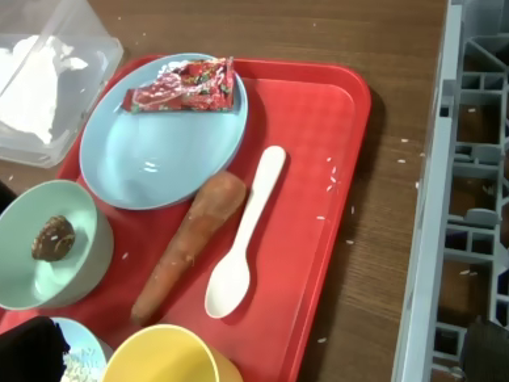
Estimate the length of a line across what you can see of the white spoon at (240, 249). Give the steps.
Physical size ≈ 15.7 cm
Opposite edges: (217, 318), (275, 145)
Size in the image = sqrt((275 - 217)^2 + (318 - 145)^2) = 182 px
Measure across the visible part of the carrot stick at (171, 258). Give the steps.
Physical size ≈ 13.5 cm
Opposite edges: (133, 305), (236, 178)
Size in the image = sqrt((236 - 133)^2 + (305 - 178)^2) = 164 px
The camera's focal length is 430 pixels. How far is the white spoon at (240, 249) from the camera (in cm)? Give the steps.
Depth = focal length * physical size / size in the image = 430 * 15.7 / 182 = 37.1 cm
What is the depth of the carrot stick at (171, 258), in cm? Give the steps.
Depth = focal length * physical size / size in the image = 430 * 13.5 / 164 = 35.4 cm
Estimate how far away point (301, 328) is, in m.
0.305
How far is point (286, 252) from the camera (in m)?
0.346
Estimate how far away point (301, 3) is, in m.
0.482
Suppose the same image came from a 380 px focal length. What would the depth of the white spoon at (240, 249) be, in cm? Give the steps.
Depth = focal length * physical size / size in the image = 380 * 15.7 / 182 = 32.8 cm
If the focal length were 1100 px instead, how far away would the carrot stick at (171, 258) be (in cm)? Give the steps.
Depth = focal length * physical size / size in the image = 1100 * 13.5 / 164 = 90.5 cm
